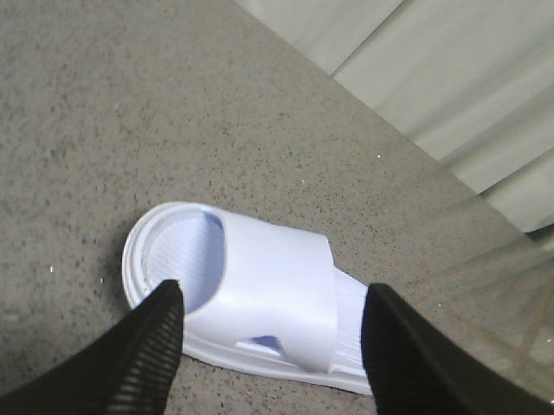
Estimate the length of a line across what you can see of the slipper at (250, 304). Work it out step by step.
Actual size ~ 9.0 cm
Edge pixels: (235, 369), (271, 224)
Size in the image = sqrt((271 - 235)**2 + (369 - 224)**2) = 149 px
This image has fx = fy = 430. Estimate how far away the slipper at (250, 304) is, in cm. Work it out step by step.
Distance from the camera = focal length * actual size / size in the image = 430 * 9.0 / 149 = 26.0 cm
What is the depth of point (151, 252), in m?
0.231
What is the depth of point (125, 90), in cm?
31.5
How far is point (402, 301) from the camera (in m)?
0.103
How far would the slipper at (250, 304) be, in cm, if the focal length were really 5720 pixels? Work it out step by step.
Distance from the camera = focal length * actual size / size in the image = 5720 * 9.0 / 149 = 345.5 cm
